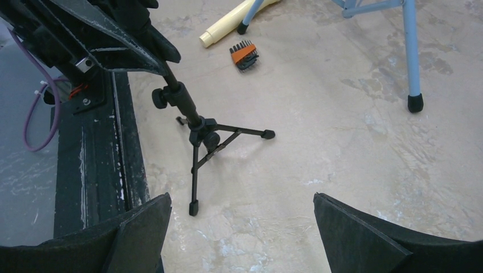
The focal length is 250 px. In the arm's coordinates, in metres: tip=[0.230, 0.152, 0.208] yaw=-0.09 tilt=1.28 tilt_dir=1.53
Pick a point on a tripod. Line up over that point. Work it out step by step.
Tripod: pixel (173, 95)
Going straight down, the gripper lands at: (269, 247)
Error right in the picture ≈ -0.078 m
Error up in the picture ≈ 0.127 m
Picture right, in the arm's axes = (cos(yaw), sin(yaw)) = (cos(-0.09), sin(-0.09)) = (0.996, -0.090)
Picture up, in the arm's axes = (-sin(yaw), cos(yaw)) = (0.090, 0.996)
Move = error right * picture right + error up * picture up = -0.078 * (0.996, -0.090) + 0.127 * (0.090, 0.996) = (-0.066, 0.134) m
Target = tip + move = (0.230, 0.152) + (-0.066, 0.134) = (0.164, 0.286) m
Length of the move = sqrt((-0.066)^2 + 0.134^2) = 0.149 m
Lined up before moving (within 0.02 m)? 0.149 >= 0.02, so no
